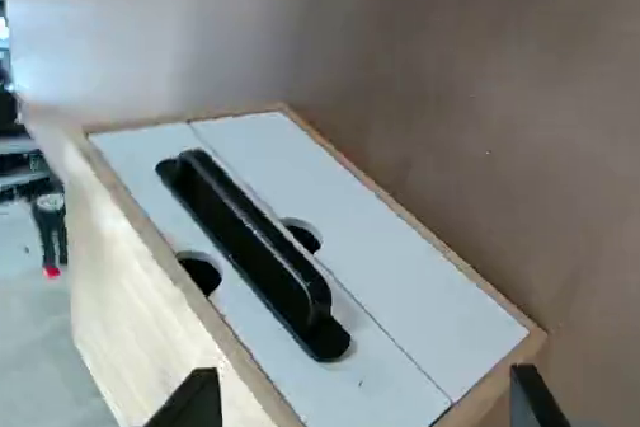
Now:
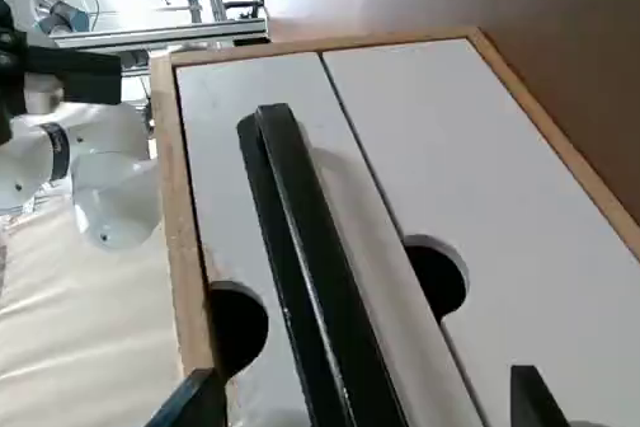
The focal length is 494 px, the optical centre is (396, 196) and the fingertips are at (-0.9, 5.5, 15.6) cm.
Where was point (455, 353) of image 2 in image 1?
[325, 267]
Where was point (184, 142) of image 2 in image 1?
[120, 180]
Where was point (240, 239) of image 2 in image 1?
[185, 230]
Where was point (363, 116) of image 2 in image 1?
[232, 159]
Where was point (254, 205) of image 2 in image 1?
[186, 210]
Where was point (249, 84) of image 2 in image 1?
[147, 143]
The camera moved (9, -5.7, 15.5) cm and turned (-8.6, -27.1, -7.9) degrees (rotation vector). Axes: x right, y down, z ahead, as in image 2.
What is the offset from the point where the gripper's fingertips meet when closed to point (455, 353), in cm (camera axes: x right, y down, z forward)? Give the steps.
Same point in image 1: (325, 267)
Lens distortion: small
With the camera's turn undone = (325, 267) rotated by (8.6, 27.1, 7.9) degrees = (560, 199)
Parallax in y = 199 − 353 = -154 px
Pixels from centre = 199 − 196 = 3 px
Depth = (focal length × move down − pixels from centre × move ahead) ÷ parallax = (494 × (-5.7) − 3 × 15.5) ÷ (-154) = (-2815.8 − 46.5) ÷ (-154) = -2862.3 ÷ (-154) = 18.6 cm
Right of the camera = (x − centre x) × depth ÷ focal length = (455 − 396) × 18.6 ÷ 494 = 2.2 cm
Down from the camera = (y − centre y) × depth ÷ focal length = (353 − 196) × 18.6 ÷ 494 = 5.9 cm
Offset = (right, down, depth) − fingertips = (2.2, 5.9, 18.6) − (-0.9, 5.5, 15.6) = (3.1, 0.4, 3.0) cm
Between the fingers? no
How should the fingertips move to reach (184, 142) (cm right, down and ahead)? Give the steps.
Same point in image 1: (120, 180)
Lens distortion: small
With the camera's turn undone = (120, 180) rotated by (8.6, 27.1, 7.9) degrees = (384, 92)
Parallax in x = 384 − 184 = 200 px
Pixels from centre = 384 − 396 = -12 px
Depth = (focal length × move right − pixels from centre × move ahead) ÷ parallax = (494 × 9 − (-12) × 15.5) ÷ 200 = (4446 − (-186)) ÷ 200 = 4632 ÷ 200 = 23.2 cm
Right of the camera = (x − centre x) × depth ÷ focal length = (184 − 396) × 23.2 ÷ 494 = -10.0 cm
Down from the camera = (y − centre y) × depth ÷ focal length = (142 − 196) × 23.2 ÷ 494 = -2.5 cm
Offset = (right, down, depth) − fingertips = (-10.0, -2.5, 23.2) − (-0.9, 5.5, 15.6) = (-9.1, -8.0, 7.6) cm
Between the fingers? no
